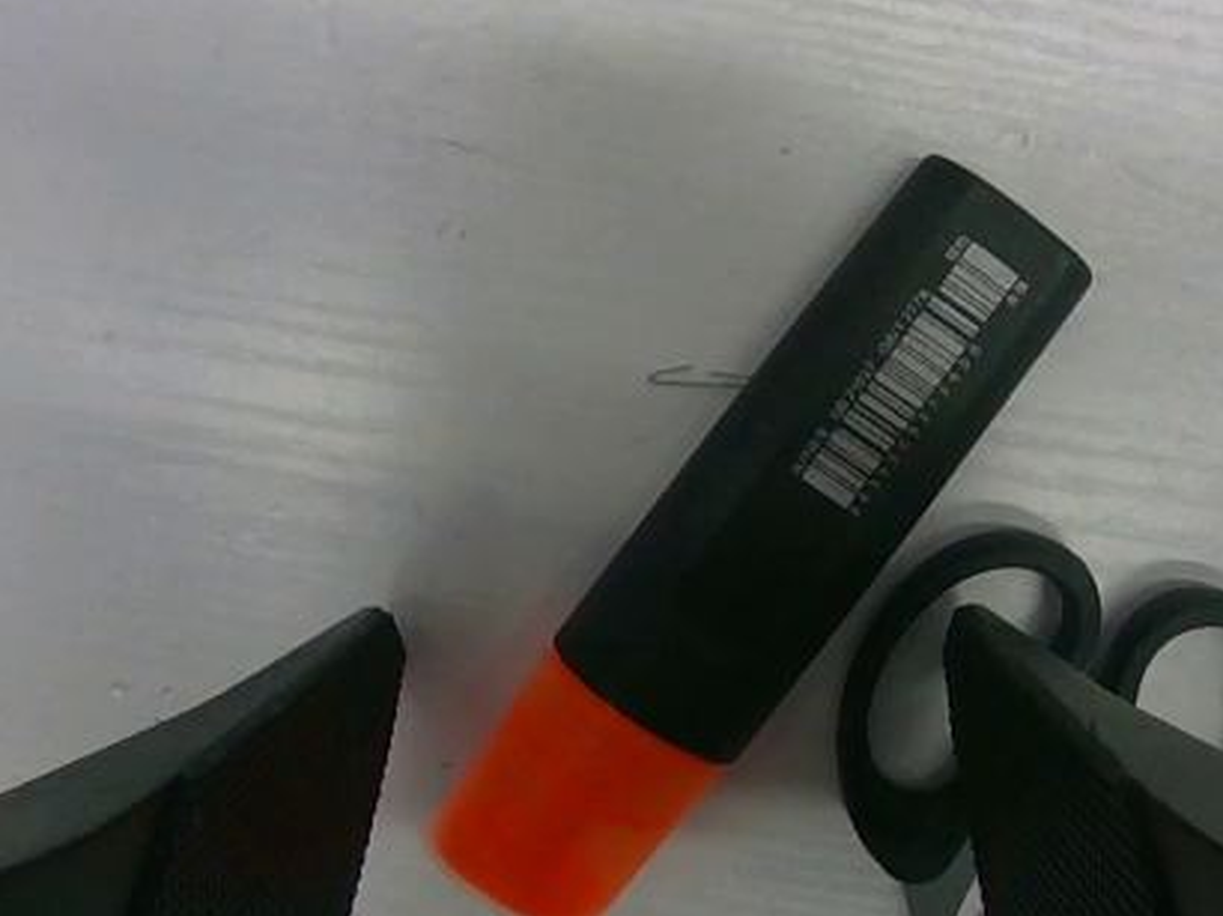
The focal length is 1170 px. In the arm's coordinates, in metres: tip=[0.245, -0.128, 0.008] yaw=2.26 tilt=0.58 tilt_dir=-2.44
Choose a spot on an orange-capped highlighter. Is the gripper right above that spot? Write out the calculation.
Orange-capped highlighter: at (777, 523)
Going straight down, the gripper lands at: (658, 693)
Offset right in the image ≈ 0.015 m
Offset up in the image ≈ 0.026 m
Image right, in the arm's axes = (cos(yaw), sin(yaw)) = (cos(2.26), sin(2.26)) = (-0.636, 0.772)
Image up, in the arm's axes = (-sin(yaw), cos(yaw)) = (-0.772, -0.636)
Move = offset right × image right + offset up × image up = 0.015 × (-0.636, 0.772) + 0.026 × (-0.772, -0.636) = (-0.030, -0.005) m
Goal = tip + move = (0.245, -0.128) + (-0.030, -0.005) = (0.215, -0.133) m
Length of the move = √((-0.030)² + (-0.005)²) = 0.030 m
Lined up (within 0.02 m)? 0.030 ≥ 0.02, so no
